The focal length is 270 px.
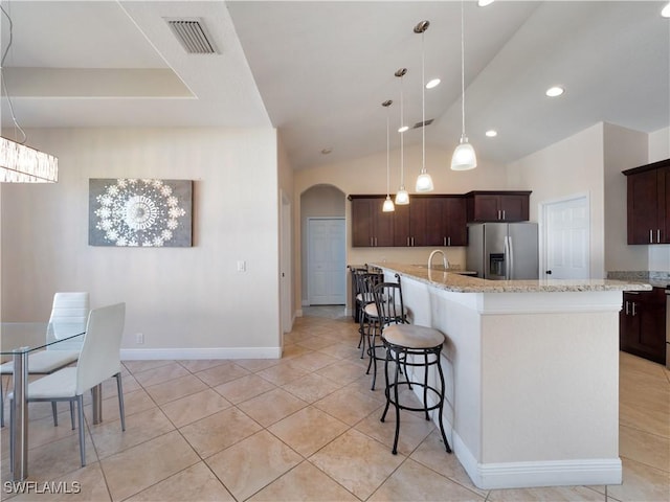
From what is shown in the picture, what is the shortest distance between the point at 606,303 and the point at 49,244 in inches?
201

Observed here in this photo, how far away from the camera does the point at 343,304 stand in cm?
651

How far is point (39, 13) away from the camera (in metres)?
2.01

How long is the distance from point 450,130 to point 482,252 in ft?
7.21

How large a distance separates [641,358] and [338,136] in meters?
4.70

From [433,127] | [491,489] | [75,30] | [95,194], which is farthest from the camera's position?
[433,127]

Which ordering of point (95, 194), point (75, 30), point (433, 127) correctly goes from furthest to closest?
point (433, 127)
point (95, 194)
point (75, 30)

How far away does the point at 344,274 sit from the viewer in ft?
21.2

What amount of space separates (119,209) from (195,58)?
6.79ft

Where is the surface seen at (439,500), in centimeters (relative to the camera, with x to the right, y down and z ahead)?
(54, 131, 143)

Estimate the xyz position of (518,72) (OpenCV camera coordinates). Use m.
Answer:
(2.09, -2.03, 3.13)

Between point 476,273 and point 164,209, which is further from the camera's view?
point 476,273

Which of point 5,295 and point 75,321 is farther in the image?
point 5,295

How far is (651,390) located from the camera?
99.3 inches

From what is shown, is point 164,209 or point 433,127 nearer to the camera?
point 164,209

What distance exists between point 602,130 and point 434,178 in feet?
8.00

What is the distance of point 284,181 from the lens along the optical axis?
12.8ft

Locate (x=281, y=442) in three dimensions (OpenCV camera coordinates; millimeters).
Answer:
(-367, 1309, 1870)

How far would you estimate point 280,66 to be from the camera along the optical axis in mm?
2145

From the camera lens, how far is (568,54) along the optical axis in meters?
2.77

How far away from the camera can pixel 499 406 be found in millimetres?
1521

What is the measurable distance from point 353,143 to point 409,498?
437 cm

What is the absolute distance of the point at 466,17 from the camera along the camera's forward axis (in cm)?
214
